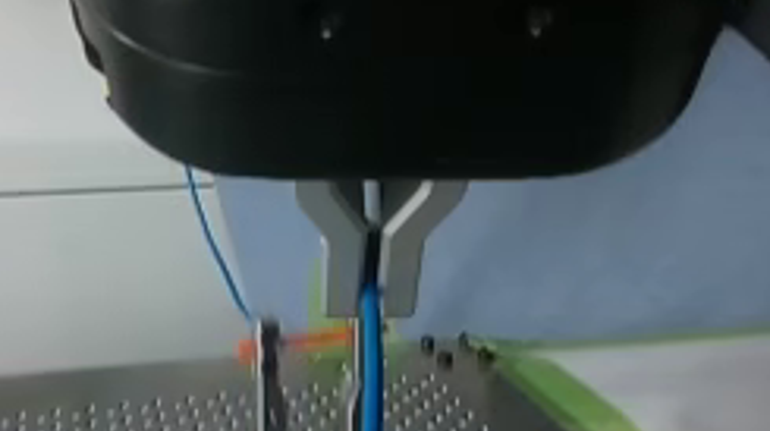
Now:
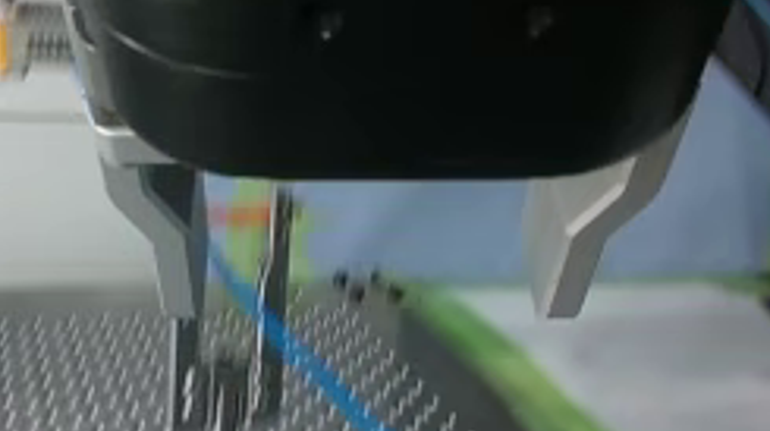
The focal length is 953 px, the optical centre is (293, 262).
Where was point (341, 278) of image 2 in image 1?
[428, 345]
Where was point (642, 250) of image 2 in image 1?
[743, 295]
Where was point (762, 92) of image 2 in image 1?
out of view
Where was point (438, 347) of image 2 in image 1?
[533, 416]
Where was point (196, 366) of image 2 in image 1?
out of view
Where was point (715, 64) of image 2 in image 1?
out of view
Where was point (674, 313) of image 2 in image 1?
out of view
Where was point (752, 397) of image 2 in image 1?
out of view
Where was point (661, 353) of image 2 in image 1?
out of view
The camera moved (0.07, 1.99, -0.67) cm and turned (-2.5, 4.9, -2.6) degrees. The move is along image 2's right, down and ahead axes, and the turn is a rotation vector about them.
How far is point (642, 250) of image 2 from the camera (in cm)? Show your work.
In image 1: (743, 295)
Lens distortion: small
Corrected for the turn = (743, 295) rotated by (2.5, -4.9, 2.6) degrees = (646, 271)
Disparity in y = 271 − 250 = 21 px
Pixels from centre = 271 − 262 = 9 px
Depth = (focal length × move down − pixels from centre × move ahead) ÷ disparity = (953 × 1.99 − 9 × (-0.67)) ÷ 21 = (1896.47 − (-6.03)) ÷ 21 = 1902.5 ÷ 21 = 90.6 cm
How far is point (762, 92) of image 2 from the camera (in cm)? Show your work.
In image 1: out of view, so can't triangulate
Depth by eye ≈ 104.1 cm
